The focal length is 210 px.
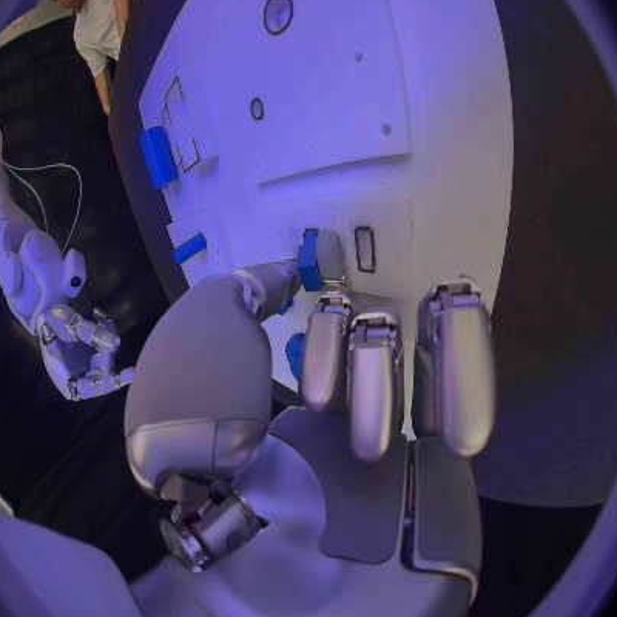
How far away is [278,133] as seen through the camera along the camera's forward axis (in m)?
0.111

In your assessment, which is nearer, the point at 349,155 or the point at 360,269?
the point at 349,155

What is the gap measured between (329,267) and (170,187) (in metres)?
0.272

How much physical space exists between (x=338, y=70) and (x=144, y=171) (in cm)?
41.9

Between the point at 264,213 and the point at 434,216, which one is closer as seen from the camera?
the point at 434,216

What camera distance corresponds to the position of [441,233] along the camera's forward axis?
0.094 meters

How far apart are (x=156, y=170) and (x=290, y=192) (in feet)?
0.618

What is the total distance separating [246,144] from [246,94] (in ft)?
0.096

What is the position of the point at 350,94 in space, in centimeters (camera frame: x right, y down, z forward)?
(2.2, -8.3, 8.0)

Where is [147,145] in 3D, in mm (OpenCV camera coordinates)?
(-191, -153, 171)

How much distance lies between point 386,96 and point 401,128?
14 millimetres

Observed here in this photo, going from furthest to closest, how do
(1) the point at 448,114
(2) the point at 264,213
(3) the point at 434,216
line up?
(2) the point at 264,213, (3) the point at 434,216, (1) the point at 448,114

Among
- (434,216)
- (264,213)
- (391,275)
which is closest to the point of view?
(434,216)

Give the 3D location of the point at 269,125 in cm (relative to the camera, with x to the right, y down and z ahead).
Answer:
(-2.4, -9.3, 11.2)

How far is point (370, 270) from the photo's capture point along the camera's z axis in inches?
4.89

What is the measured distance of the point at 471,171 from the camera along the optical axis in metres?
0.072

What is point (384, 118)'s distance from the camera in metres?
0.078

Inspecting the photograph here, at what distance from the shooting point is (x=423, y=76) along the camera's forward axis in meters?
0.062

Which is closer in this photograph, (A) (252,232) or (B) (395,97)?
(B) (395,97)

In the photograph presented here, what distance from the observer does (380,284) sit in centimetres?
12.6

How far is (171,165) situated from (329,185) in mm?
212

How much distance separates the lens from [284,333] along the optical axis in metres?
0.234

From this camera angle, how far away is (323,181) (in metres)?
0.120
